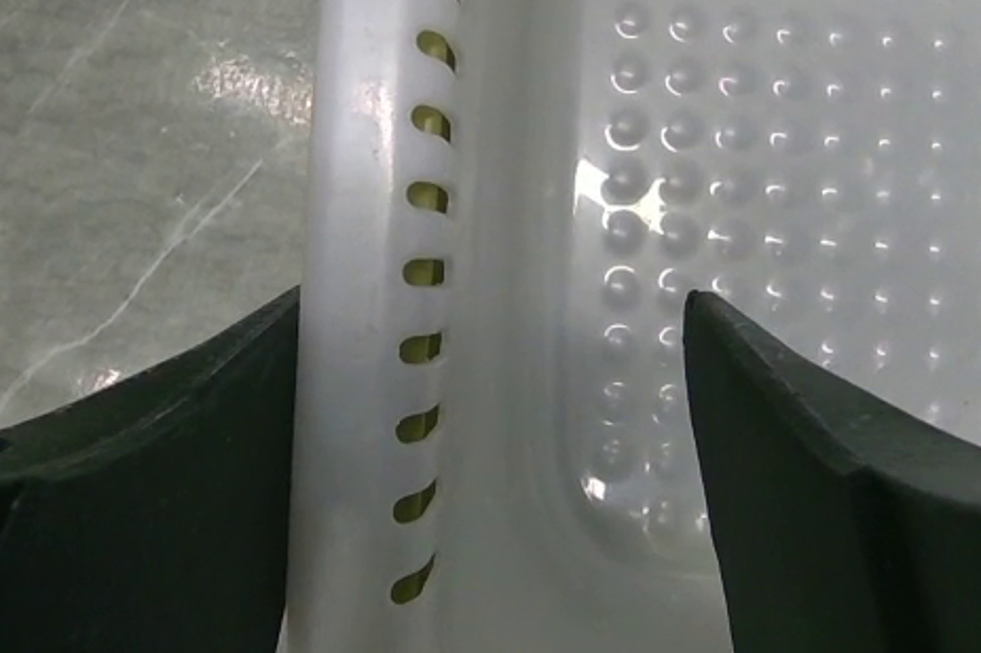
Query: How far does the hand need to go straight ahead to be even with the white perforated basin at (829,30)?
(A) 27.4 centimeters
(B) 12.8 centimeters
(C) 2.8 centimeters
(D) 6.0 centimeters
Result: B
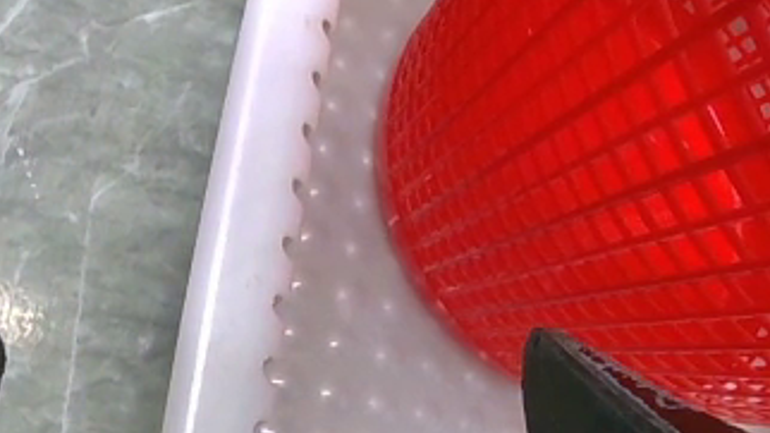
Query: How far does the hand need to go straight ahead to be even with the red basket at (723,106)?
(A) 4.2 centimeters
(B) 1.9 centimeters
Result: A
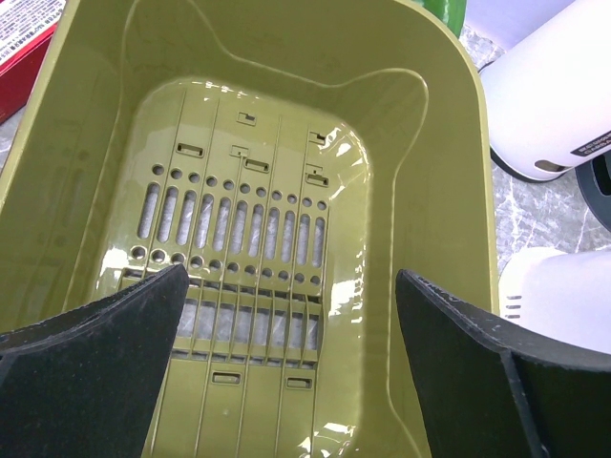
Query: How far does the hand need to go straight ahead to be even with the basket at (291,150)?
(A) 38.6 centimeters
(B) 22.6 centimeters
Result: B
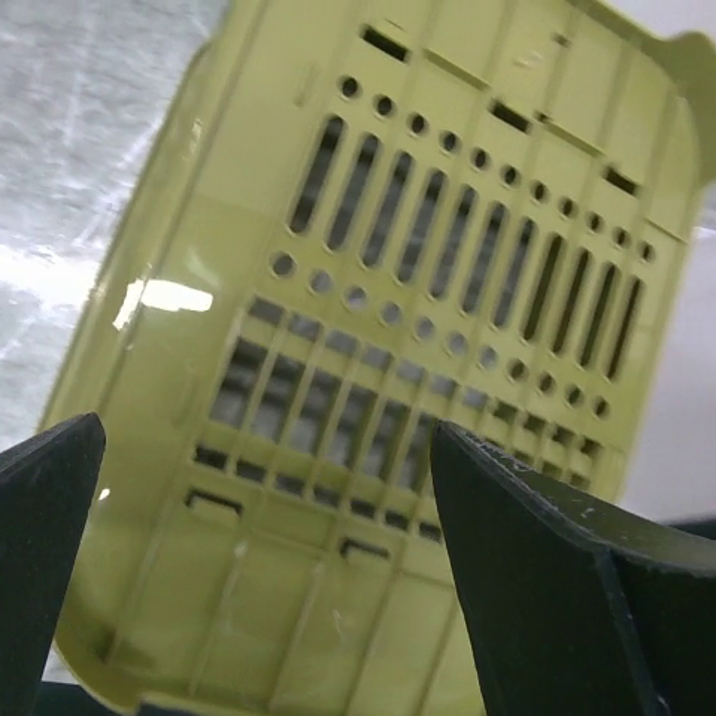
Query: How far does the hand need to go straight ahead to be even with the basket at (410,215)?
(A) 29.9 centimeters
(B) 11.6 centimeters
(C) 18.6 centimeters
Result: B
